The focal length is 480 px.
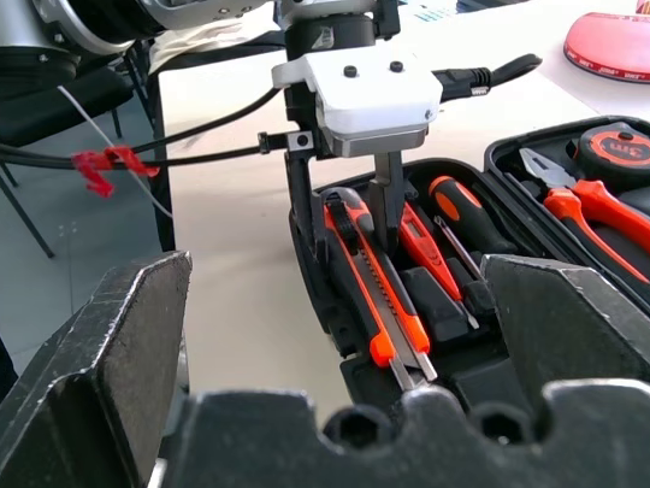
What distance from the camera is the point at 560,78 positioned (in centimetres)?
49.2

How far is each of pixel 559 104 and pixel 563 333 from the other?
43.7 cm

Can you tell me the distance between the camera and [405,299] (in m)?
0.260

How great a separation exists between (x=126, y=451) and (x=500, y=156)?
0.341 metres

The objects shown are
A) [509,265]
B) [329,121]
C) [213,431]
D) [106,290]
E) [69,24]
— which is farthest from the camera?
[69,24]

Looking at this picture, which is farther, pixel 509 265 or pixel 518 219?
pixel 518 219

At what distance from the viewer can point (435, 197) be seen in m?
0.336

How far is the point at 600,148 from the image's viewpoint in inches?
13.49

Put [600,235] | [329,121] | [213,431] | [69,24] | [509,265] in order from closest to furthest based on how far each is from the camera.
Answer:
[213,431] → [509,265] → [329,121] → [69,24] → [600,235]

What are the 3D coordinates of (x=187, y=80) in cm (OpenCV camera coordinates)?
(-16.0, -19.0, 54.9)

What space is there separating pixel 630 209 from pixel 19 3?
1.186 ft

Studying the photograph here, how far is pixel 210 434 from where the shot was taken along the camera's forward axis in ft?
0.155

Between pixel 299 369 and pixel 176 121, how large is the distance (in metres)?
0.313

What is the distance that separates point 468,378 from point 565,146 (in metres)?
0.220

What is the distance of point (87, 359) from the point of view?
0.189 feet

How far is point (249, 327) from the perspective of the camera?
28.2 cm

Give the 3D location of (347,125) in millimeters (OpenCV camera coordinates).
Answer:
(9, -48, 194)

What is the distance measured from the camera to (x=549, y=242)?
11.18 inches

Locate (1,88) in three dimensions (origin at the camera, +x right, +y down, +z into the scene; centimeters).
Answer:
(-18.1, -8.7, 25.8)

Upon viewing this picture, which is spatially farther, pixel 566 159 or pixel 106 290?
pixel 566 159

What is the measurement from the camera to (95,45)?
255 mm

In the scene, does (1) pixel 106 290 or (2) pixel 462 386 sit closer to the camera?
(1) pixel 106 290

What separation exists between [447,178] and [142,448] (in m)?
0.304
